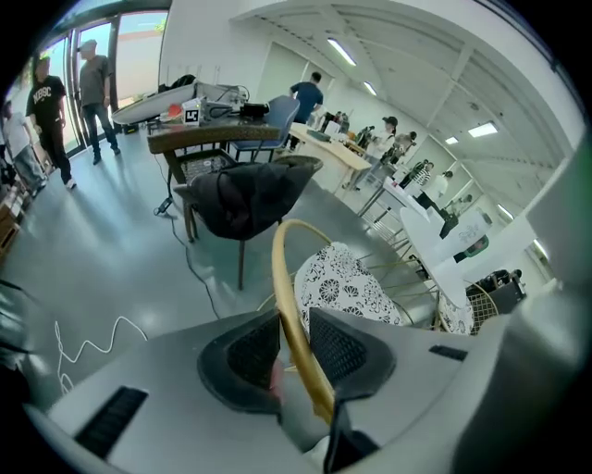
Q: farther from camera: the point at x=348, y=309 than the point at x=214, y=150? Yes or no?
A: No
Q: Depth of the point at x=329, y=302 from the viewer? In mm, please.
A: 367 millimeters
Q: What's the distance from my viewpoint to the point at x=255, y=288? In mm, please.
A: 764 millimeters
